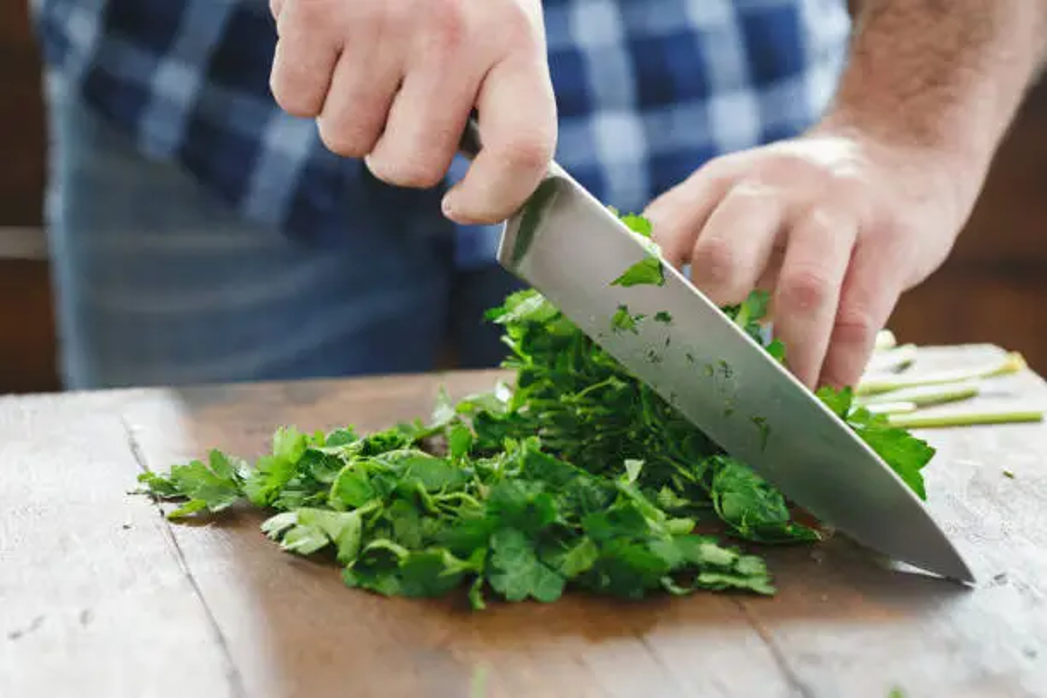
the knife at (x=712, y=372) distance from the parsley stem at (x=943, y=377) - 8.3 inches
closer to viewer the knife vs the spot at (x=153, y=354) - the knife
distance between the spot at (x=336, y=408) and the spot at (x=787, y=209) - 7.8 inches
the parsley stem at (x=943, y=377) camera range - 32.7 inches
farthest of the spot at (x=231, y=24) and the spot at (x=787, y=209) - the spot at (x=231, y=24)
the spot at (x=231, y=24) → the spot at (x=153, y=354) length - 6.6 inches
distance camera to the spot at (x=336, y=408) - 31.1 inches
